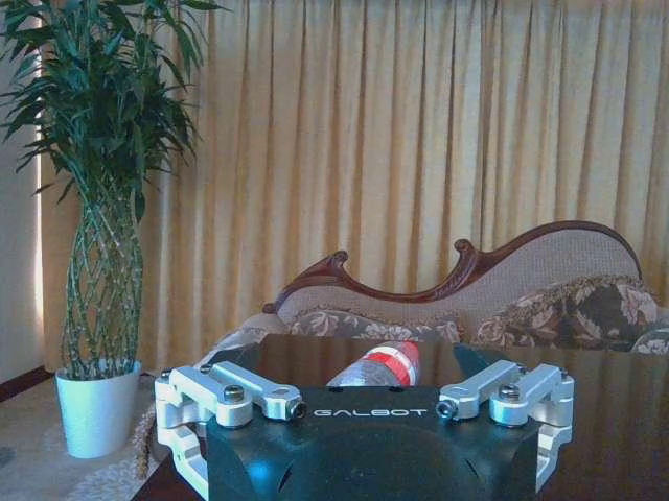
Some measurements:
Is pixel <564, 285> at a shallower depth than pixel <649, 48>? Write 1 for yes and 0 for no.
1

how far away is pixel <607, 85> from the camera in this shot
2.33 meters

Pixel <342, 254> vs pixel <589, 340>, which is nearer the lens?
pixel <589, 340>

Checking: how far is pixel <302, 351> from my camera right now?
0.63 meters

Work out how far pixel <614, 305> is from the camera's viewpoint.
1.55 meters

I'm wondering how far pixel <564, 285> is from pixel <649, 48>.
1.71 meters

